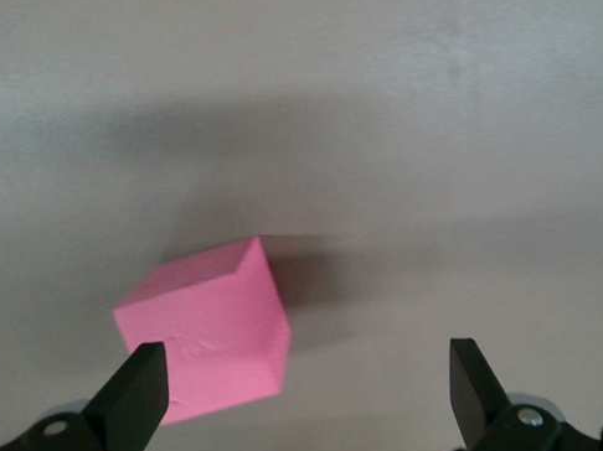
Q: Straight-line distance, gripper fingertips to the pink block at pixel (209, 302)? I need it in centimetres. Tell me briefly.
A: 6.3 centimeters away.
